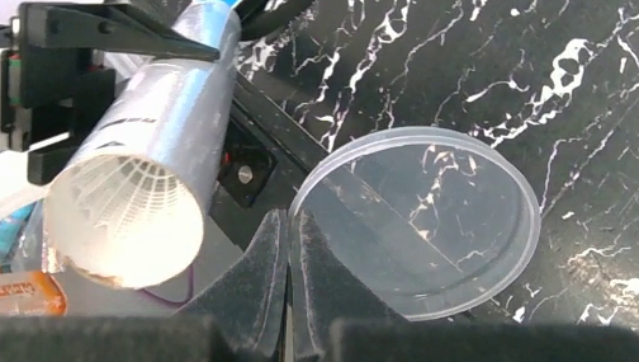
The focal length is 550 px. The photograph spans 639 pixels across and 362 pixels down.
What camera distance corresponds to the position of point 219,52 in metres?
0.394

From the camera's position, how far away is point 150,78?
0.311m

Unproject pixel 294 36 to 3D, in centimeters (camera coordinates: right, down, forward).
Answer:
(-2.6, -15.3, 57.3)

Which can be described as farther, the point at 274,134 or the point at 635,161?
the point at 274,134

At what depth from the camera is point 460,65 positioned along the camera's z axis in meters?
0.464

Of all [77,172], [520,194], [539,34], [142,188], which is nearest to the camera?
[520,194]

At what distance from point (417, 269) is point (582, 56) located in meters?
0.317

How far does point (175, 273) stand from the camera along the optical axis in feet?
0.769

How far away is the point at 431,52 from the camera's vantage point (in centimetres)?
48.0

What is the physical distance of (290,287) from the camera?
9.5cm

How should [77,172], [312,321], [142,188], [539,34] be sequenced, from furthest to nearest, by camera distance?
[539,34]
[142,188]
[77,172]
[312,321]

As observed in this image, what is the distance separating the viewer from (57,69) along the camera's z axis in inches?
12.77

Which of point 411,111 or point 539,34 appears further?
point 411,111

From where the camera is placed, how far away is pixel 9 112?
31.6 cm

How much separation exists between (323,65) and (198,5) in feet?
0.448

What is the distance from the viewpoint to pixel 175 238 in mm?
239

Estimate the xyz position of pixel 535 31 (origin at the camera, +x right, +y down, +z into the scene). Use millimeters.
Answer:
(169, -117, 427)

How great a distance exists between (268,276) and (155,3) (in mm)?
711

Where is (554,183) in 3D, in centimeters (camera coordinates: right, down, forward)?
(17.8, 0.1, 42.2)

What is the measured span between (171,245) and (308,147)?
1.104 ft

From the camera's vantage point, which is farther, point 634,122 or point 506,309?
point 506,309

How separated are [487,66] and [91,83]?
1.008ft
